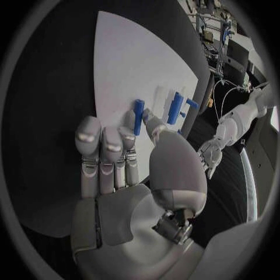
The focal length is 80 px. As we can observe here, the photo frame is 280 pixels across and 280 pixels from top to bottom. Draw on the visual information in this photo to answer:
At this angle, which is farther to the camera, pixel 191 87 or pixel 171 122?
pixel 191 87

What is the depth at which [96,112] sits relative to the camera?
0.317ft

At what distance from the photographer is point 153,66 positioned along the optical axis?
0.110m

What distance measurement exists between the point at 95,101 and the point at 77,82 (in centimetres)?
3.0

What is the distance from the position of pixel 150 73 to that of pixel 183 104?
0.180m

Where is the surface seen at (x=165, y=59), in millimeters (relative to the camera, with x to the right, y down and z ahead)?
(51, -122, 114)

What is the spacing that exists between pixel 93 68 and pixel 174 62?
0.158 metres

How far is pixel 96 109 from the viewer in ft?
0.309

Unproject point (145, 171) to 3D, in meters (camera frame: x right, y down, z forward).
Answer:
(0.029, 0.105, 0.311)

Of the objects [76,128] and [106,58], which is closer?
[106,58]

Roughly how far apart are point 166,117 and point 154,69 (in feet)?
0.385

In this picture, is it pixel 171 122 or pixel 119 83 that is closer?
pixel 119 83

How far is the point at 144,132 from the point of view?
0.178 meters

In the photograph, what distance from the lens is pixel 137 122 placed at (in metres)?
0.135

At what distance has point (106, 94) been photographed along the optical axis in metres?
0.093

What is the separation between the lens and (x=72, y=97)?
0.069 m

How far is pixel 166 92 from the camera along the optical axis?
159 mm
